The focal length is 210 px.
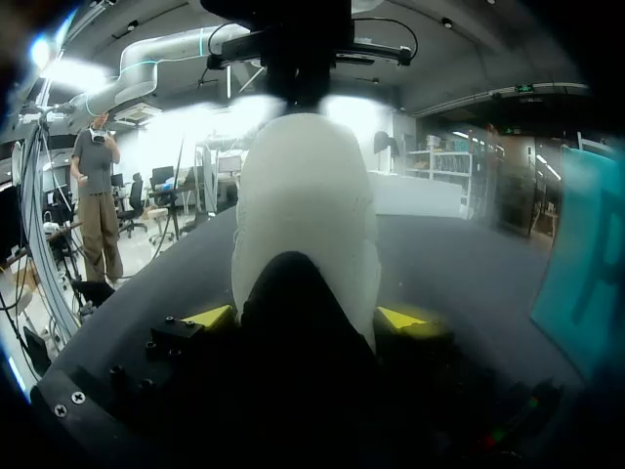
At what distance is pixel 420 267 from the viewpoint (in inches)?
8.24

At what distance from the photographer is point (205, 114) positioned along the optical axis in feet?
11.725

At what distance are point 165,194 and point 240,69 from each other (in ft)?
9.431

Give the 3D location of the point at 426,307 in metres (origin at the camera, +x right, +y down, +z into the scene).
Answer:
(0.099, 0.057, 0.141)

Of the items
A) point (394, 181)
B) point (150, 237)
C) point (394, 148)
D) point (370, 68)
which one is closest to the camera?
point (394, 181)

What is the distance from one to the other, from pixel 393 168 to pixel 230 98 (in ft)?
13.689

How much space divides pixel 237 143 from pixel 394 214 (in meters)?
1.694

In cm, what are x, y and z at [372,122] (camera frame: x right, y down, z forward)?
(163.1, -279.9, 429.7)

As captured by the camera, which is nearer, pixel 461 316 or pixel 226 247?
pixel 461 316

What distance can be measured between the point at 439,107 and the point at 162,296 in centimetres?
516.9

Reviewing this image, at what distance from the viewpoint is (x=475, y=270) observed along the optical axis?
7.48 inches

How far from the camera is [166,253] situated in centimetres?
24.6

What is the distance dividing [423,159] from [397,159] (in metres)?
0.793

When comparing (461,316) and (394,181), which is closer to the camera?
(461,316)

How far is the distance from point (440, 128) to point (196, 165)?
5.304 metres

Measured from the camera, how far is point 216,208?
216.8 cm

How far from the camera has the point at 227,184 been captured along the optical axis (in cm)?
424.0

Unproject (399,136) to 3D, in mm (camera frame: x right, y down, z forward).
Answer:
(2375, -2547, 4371)

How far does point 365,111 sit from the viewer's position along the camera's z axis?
164.36 inches

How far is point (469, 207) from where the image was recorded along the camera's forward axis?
2622mm

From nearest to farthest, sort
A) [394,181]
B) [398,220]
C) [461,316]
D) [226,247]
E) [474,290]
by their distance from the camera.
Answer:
[461,316] → [474,290] → [226,247] → [398,220] → [394,181]

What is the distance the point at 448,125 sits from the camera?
11.974 ft

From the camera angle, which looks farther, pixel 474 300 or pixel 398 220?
pixel 398 220
